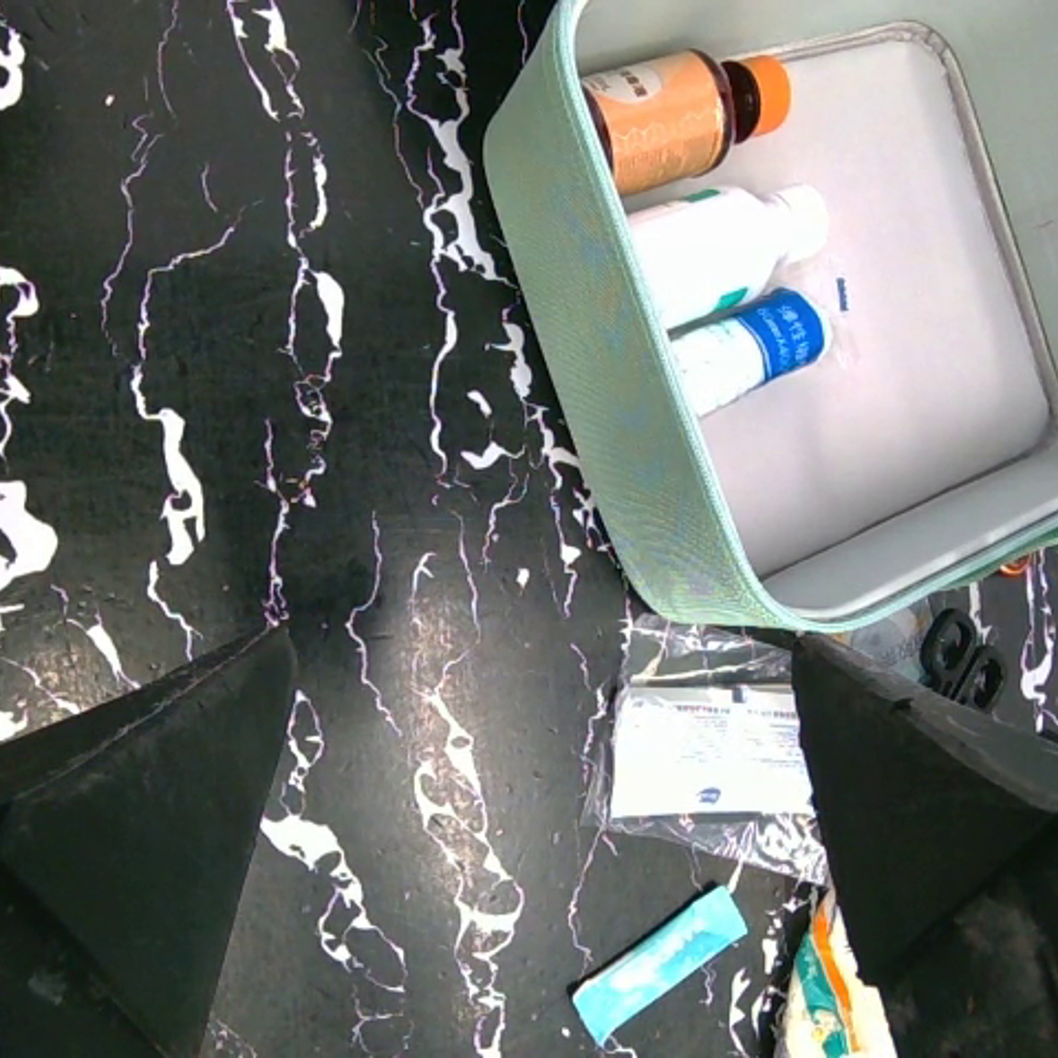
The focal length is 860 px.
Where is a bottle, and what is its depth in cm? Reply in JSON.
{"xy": [668, 115], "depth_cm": 30.0}
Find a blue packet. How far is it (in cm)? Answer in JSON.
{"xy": [708, 924], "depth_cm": 34.7}
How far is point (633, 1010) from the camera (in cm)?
33.5
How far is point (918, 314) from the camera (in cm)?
38.8
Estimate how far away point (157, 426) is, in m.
0.288
